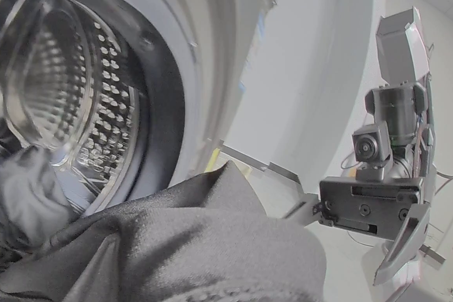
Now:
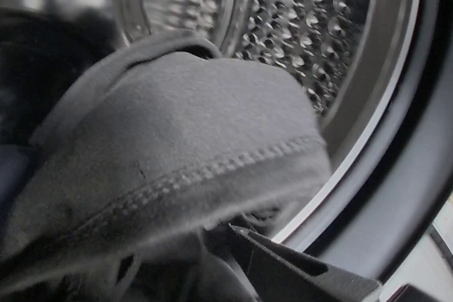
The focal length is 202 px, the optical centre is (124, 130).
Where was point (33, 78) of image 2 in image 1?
out of view
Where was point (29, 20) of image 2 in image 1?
out of view
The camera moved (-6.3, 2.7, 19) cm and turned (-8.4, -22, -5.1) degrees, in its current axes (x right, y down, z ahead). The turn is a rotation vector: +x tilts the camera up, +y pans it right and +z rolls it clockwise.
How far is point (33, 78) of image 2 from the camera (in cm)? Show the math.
Same point in image 1: out of view, so can't triangulate
Estimated depth ≈ 19.6 cm
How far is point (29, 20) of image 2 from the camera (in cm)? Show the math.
Same point in image 1: out of view, so can't triangulate
Estimated depth ≈ 15.6 cm
